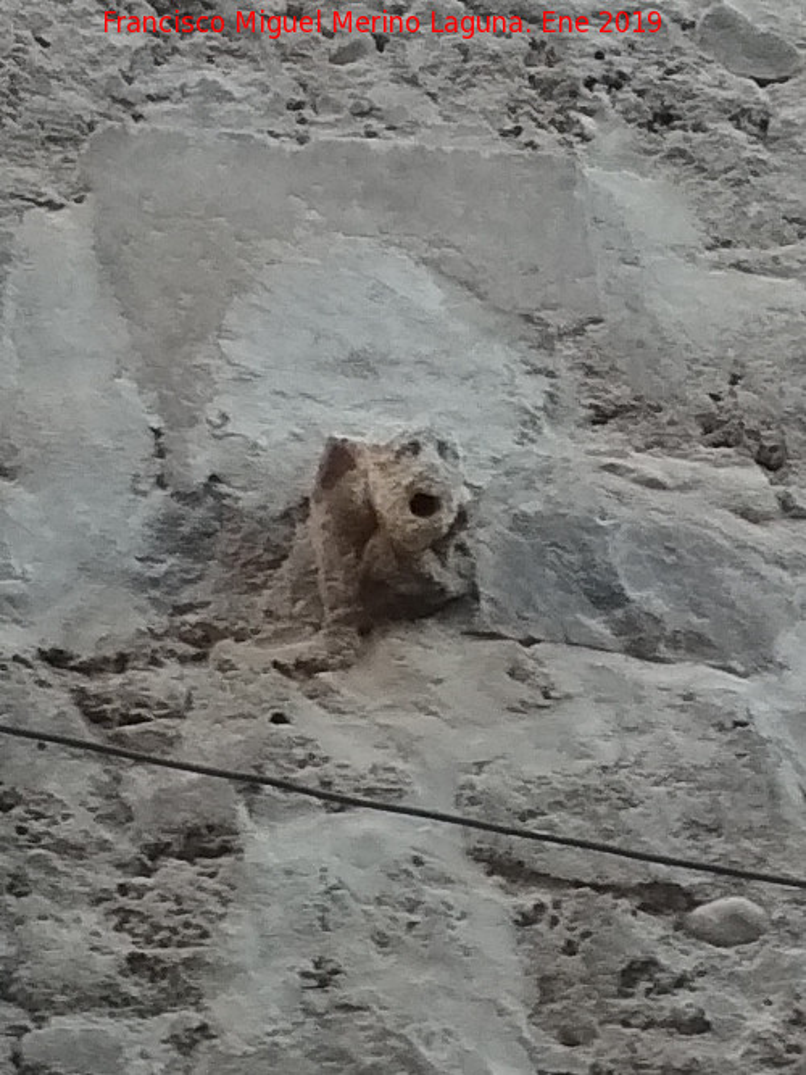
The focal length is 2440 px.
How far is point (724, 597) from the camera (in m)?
2.701
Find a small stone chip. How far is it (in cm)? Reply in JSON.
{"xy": [727, 922], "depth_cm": 248.5}
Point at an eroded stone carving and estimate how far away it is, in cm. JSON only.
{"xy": [374, 545], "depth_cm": 261.7}
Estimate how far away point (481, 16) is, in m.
3.080
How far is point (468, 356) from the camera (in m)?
2.827
